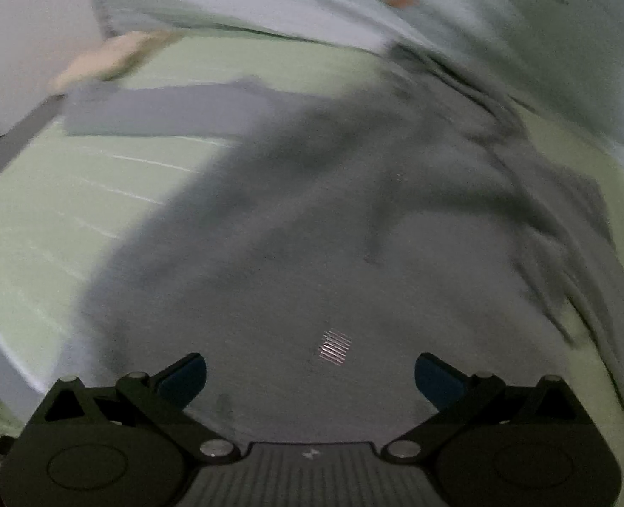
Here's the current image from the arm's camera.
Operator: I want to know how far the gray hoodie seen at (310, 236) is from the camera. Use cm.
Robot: 24.6 centimetres
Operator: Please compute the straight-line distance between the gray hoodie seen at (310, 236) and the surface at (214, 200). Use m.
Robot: 0.091 metres
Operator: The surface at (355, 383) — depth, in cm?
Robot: 18.6 centimetres
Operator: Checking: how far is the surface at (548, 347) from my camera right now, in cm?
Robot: 19.5 centimetres
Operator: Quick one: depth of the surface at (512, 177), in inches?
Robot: 10.9 inches
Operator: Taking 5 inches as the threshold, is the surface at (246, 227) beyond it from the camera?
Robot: yes
